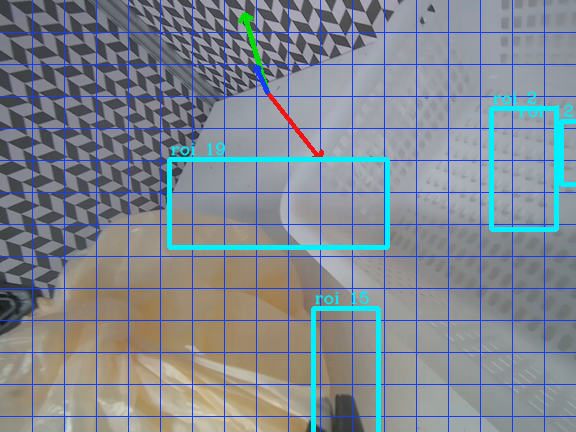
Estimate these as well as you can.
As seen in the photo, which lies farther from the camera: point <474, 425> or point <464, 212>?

point <464, 212>

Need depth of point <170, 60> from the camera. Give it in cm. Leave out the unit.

74.4

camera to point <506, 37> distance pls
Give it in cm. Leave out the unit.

26.0

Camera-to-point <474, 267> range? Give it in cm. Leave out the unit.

22.4

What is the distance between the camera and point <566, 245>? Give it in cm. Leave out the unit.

19.4

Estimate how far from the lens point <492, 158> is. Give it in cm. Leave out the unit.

25.6

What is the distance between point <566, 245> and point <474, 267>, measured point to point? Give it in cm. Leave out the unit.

5.9

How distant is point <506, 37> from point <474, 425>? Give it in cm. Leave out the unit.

29.9

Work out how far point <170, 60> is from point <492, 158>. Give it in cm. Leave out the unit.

73.0

